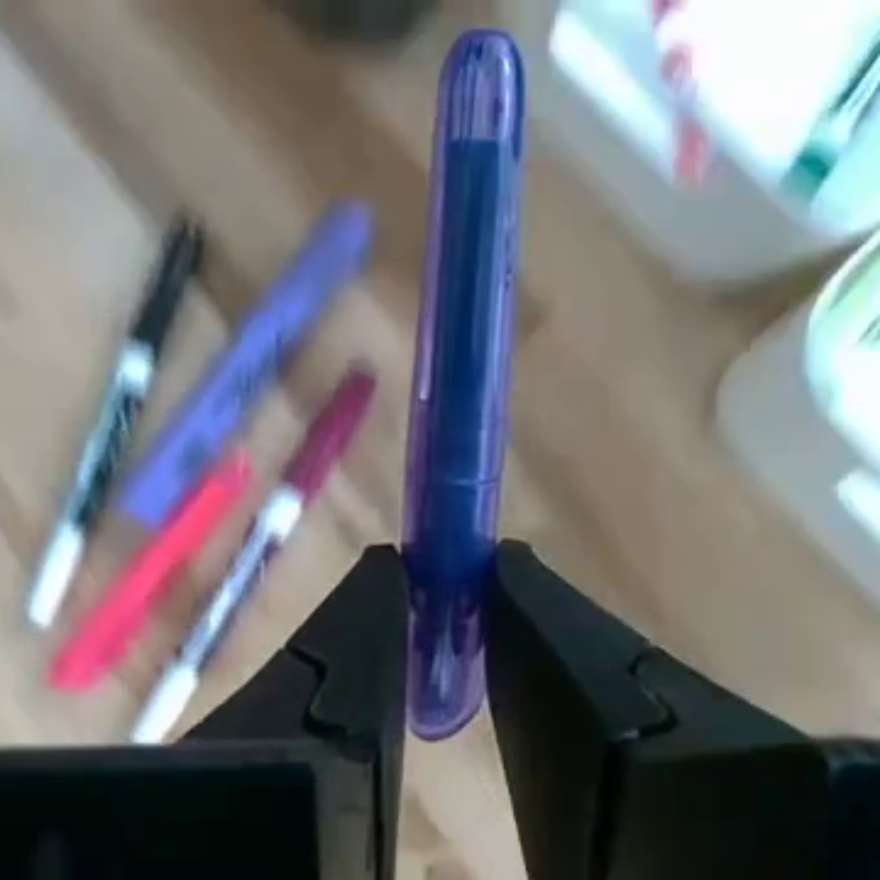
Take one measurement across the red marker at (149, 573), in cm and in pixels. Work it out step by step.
Real span ≈ 9.0 cm
Opposite edges: (63, 689), (241, 452)
Span in pixels = √((241 - 63)² + (689 - 452)²) = 296 px
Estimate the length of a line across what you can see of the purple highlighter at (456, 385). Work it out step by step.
Real span ≈ 1.1 cm
Opposite edges: (413, 382), (508, 389)
Span in pixels = √((508 - 413)² + (389 - 382)²) = 95 px
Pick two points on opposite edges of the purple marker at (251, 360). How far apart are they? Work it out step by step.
Real span ≈ 12.2 cm
Opposite edges: (132, 519), (366, 208)
Span in pixels = √((366 - 132)² + (519 - 208)²) = 389 px
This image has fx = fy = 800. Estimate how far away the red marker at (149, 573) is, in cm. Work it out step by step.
Distance = focal length × real span / span in pixels = 800 × 9.0 / 296 = 24.3 cm
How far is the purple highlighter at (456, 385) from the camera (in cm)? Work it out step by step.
Distance = focal length × real span / span in pixels = 800 × 1.1 / 95 = 9.3 cm
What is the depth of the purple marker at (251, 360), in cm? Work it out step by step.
Distance = focal length × real span / span in pixels = 800 × 12.2 / 389 = 25.1 cm
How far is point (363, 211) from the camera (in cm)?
26.7
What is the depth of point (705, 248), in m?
0.23
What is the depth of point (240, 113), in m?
0.27
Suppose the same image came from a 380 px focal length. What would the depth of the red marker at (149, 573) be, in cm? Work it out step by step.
Distance = focal length × real span / span in pixels = 380 × 9.0 / 296 = 11.6 cm
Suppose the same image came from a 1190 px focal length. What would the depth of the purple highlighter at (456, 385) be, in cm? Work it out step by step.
Distance = focal length × real span / span in pixels = 1190 × 1.1 / 95 = 13.8 cm
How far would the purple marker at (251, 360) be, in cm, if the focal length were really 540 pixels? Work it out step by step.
Distance = focal length × real span / span in pixels = 540 × 12.2 / 389 = 16.9 cm
